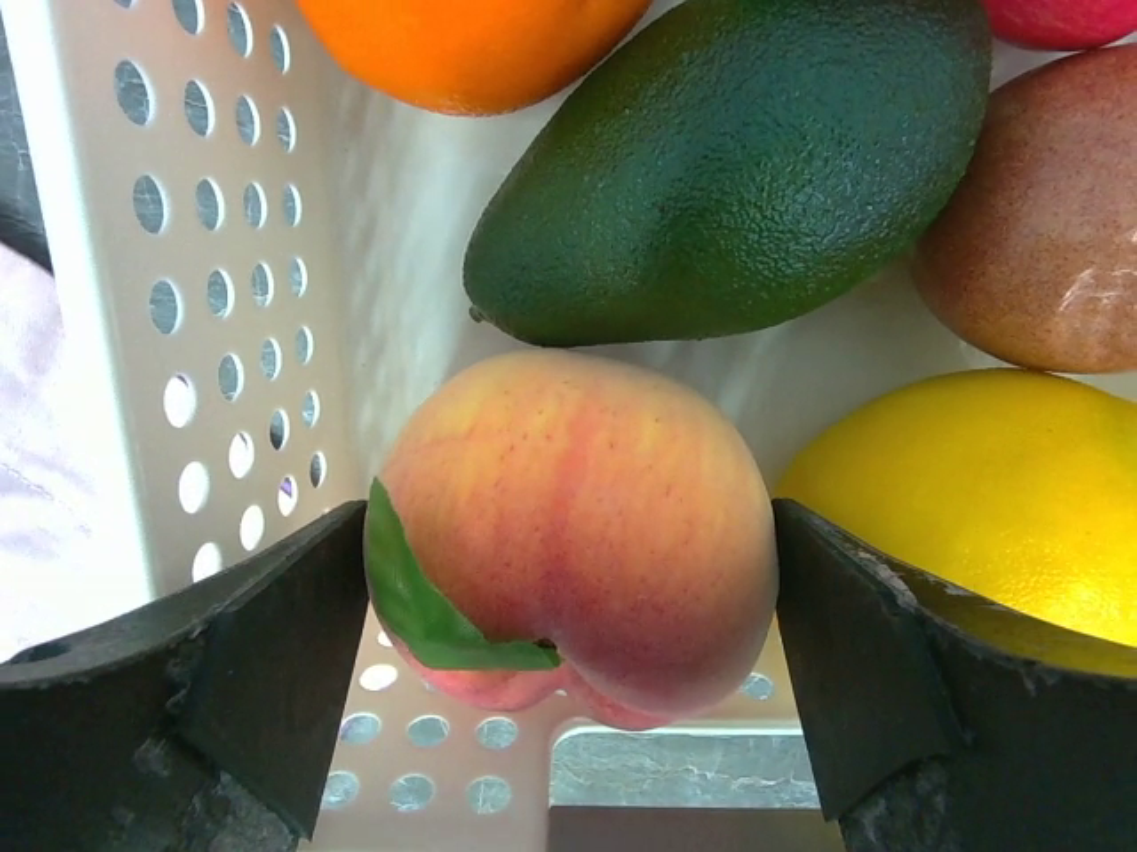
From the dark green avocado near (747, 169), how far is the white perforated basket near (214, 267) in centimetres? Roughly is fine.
About 9cm

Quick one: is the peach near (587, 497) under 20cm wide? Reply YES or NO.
YES

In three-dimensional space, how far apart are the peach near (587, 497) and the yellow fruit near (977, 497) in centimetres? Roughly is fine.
About 8cm

